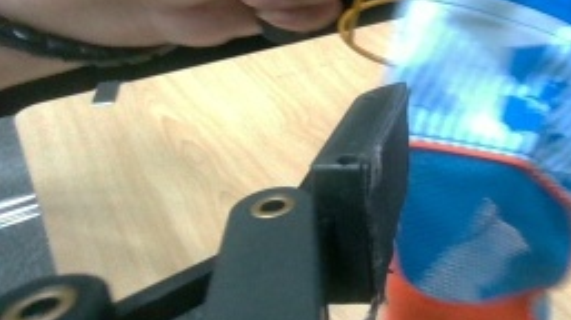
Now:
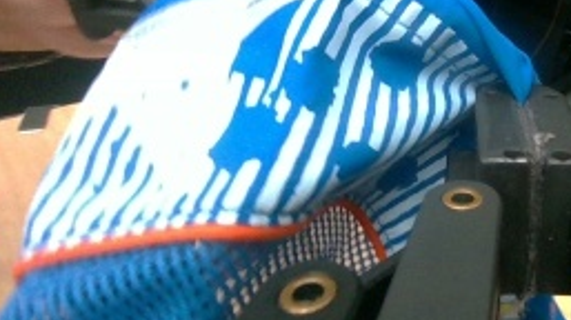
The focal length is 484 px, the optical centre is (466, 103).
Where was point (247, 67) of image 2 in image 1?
moved
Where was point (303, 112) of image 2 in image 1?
moved
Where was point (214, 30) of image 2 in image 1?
moved
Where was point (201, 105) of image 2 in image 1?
moved
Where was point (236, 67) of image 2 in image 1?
moved
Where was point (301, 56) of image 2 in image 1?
moved
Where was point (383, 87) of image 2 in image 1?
moved
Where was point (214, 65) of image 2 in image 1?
moved
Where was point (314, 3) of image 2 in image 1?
moved
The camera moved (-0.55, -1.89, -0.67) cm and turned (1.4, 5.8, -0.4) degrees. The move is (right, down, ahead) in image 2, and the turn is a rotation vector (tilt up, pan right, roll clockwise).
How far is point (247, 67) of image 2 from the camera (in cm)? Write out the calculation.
Same point in image 1: it moved, so can't triangulate
Depth ≈ 10.6 cm
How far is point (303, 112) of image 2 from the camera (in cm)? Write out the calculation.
Same point in image 1: it moved, so can't triangulate
Depth ≈ 10.7 cm
